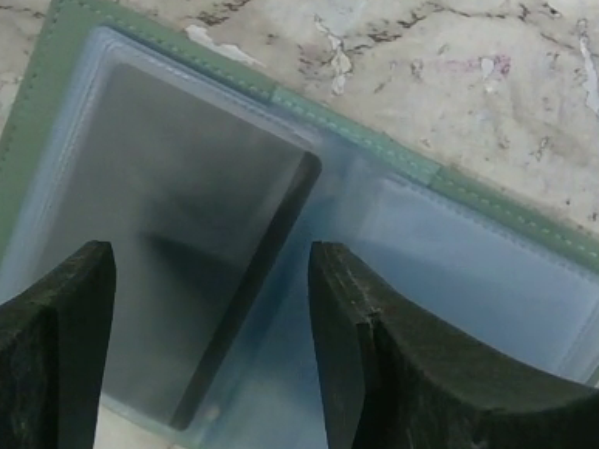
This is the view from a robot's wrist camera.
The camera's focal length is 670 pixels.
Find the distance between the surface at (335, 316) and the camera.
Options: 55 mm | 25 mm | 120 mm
120 mm
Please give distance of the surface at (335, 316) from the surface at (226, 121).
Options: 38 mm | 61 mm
61 mm
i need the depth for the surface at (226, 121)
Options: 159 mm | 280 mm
159 mm
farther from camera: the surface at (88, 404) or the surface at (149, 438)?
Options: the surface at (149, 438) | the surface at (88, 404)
the surface at (149, 438)
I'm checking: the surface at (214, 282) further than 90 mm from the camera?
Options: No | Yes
Yes
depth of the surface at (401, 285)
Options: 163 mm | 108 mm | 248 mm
163 mm
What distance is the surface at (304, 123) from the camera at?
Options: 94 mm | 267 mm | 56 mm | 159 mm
159 mm
